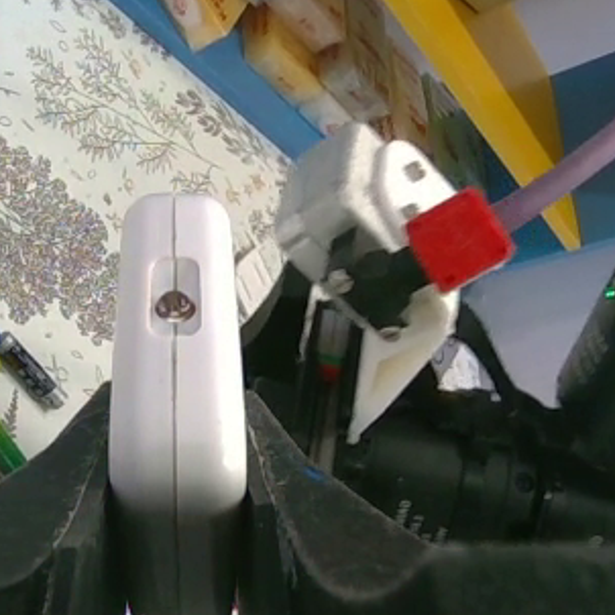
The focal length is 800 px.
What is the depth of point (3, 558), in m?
0.072
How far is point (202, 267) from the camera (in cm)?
11.2
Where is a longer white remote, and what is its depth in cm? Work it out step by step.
Location: (176, 375)
Endpoints: (110, 473), (245, 473)
Size in pixels = 245 - 110 = 135 px
Actual size ≈ 1.6 cm
Distance from the camera = focal length * actual size / size in pixels = 800 * 1.6 / 135 = 9.5 cm
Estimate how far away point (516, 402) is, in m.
0.243
